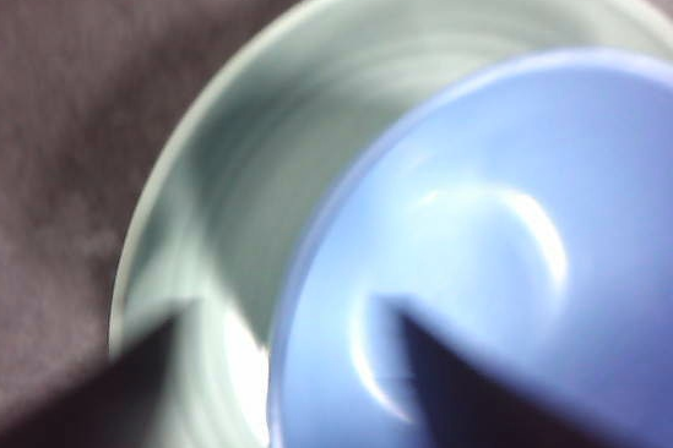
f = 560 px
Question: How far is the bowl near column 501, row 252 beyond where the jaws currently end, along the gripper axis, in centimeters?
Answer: 5.2 cm

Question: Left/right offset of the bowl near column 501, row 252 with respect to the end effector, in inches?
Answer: Right by 2.6 in

